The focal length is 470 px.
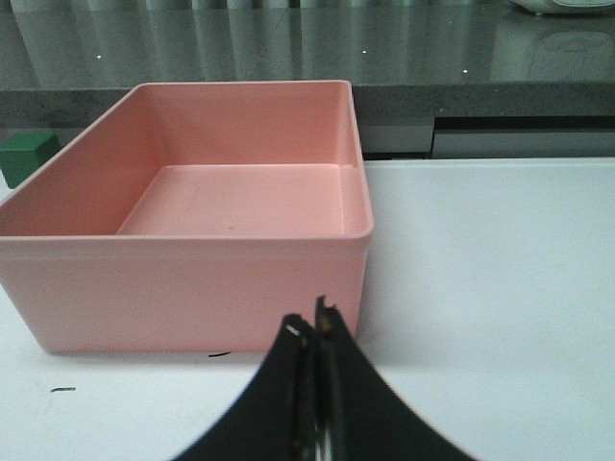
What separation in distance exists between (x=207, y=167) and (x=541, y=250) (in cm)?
37.3

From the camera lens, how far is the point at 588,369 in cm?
31.1

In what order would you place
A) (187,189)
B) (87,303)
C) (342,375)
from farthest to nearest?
(187,189), (87,303), (342,375)

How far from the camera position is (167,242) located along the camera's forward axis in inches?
10.73

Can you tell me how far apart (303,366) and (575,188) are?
518mm

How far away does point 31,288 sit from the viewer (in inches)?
11.63

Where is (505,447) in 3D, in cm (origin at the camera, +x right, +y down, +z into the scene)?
(11.3, 12.8, 26.8)

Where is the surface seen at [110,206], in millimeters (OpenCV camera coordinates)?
(-182, -13, 448)

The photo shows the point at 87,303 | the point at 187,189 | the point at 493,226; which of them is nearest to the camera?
the point at 87,303

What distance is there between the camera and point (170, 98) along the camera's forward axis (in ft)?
1.768

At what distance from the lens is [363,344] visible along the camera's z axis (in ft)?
1.097

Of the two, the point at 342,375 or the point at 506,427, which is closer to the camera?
the point at 342,375

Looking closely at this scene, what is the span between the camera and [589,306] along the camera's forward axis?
0.361 m

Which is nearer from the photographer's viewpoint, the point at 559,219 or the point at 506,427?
the point at 506,427

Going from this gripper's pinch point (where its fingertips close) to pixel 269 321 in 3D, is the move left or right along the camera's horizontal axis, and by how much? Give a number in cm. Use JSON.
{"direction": "left", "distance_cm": 2.6}

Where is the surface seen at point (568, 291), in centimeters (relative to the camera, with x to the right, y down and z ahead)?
(20.8, 5.7, 37.6)

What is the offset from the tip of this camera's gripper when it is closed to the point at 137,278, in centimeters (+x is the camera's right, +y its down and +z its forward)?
(-10.4, 0.4, 17.2)

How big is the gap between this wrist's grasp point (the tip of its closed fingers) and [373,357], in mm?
221

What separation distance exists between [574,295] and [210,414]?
28.6 centimetres

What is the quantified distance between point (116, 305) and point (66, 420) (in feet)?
0.236

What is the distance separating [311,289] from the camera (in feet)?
0.957

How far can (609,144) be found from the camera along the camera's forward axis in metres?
0.579

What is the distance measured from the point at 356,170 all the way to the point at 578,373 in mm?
200

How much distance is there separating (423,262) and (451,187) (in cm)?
14.5

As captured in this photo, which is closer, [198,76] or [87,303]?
[87,303]

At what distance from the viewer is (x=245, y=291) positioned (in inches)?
11.53

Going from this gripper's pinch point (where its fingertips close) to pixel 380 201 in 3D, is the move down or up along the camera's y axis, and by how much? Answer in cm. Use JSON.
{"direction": "up", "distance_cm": 5.1}
